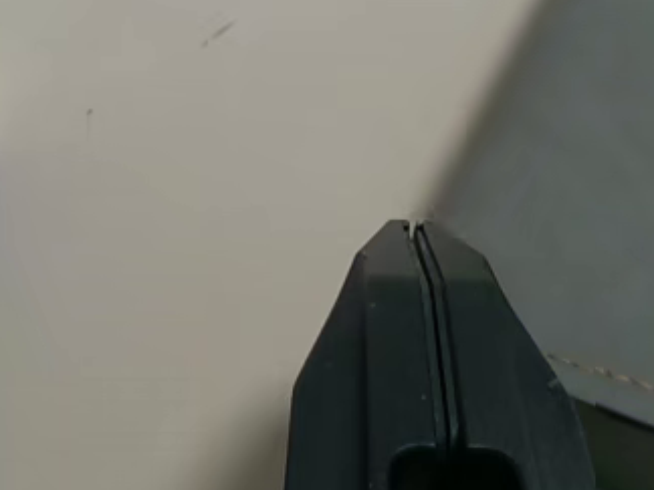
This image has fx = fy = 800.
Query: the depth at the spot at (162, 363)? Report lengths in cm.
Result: 16.1 cm.
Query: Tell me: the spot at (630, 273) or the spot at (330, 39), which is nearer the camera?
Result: The spot at (630, 273).
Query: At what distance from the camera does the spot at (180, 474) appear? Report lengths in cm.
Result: 14.6 cm.
